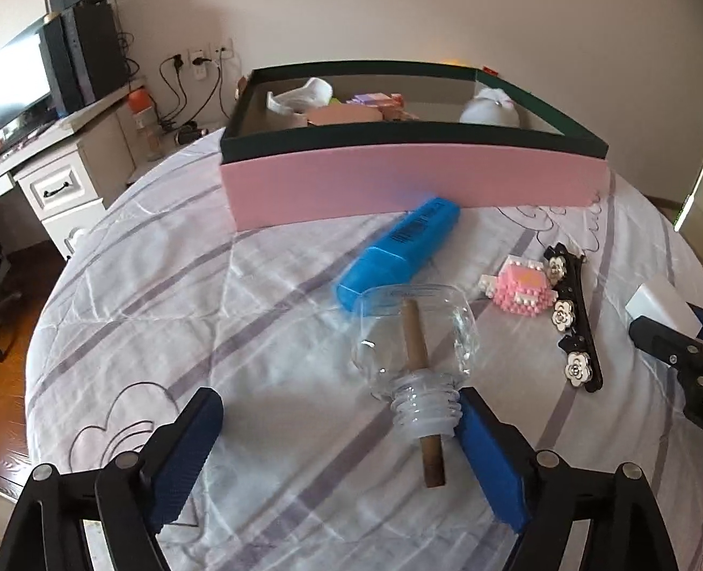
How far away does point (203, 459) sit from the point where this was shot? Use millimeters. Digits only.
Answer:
87
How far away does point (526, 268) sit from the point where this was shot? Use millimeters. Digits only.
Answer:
142
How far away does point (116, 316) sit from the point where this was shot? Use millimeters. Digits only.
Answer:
139
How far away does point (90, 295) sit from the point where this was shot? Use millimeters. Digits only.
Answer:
149
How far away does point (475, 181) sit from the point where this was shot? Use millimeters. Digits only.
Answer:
191
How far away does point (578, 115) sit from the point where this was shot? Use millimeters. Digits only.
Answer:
1245
